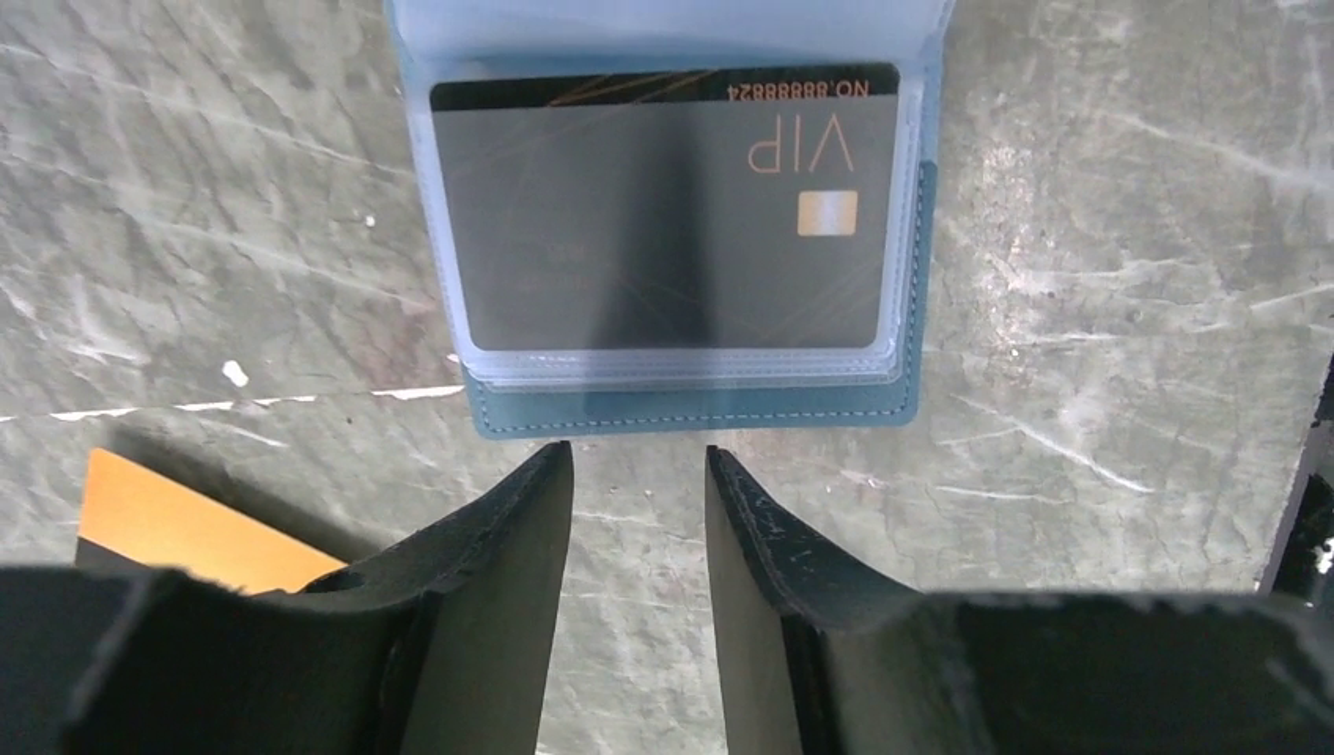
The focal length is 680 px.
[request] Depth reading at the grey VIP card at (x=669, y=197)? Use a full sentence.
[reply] The grey VIP card at (x=669, y=197) sits 12.9 cm from the camera.
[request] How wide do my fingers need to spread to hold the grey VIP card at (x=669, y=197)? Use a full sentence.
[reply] A gripper closing on the grey VIP card at (x=669, y=197) needs an opening of about 5.3 cm.
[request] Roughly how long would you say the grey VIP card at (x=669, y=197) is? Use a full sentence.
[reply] The physical length of the grey VIP card at (x=669, y=197) comes to roughly 8.5 cm.
